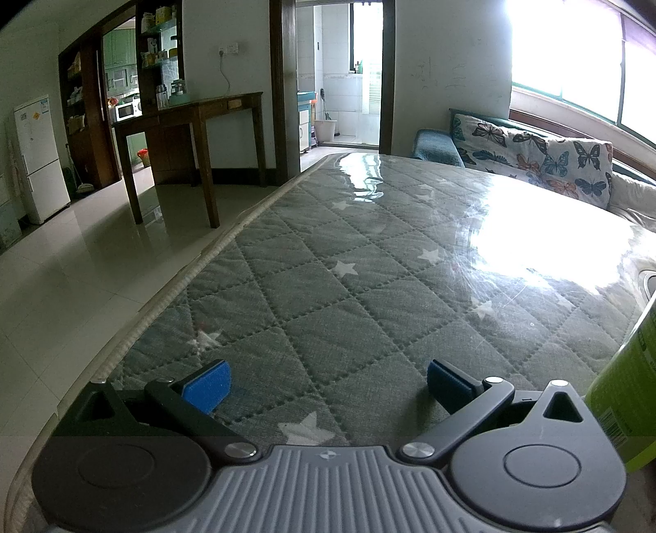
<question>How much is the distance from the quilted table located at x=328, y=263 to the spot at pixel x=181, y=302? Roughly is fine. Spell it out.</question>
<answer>one hundred ten millimetres</answer>
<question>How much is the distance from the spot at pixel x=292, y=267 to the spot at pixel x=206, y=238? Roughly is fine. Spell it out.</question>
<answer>one thousand five hundred ten millimetres</answer>
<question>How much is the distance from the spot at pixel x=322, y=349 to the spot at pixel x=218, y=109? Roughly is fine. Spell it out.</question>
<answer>one thousand six hundred fifty-nine millimetres</answer>
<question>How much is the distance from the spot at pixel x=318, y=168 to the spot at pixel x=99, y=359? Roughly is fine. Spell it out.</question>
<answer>three hundred eighty-one millimetres</answer>
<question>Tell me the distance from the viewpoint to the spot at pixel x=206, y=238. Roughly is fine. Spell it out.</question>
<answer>one thousand five hundred sixty-four millimetres</answer>
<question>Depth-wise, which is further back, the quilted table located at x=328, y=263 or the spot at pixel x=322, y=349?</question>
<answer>the quilted table located at x=328, y=263</answer>
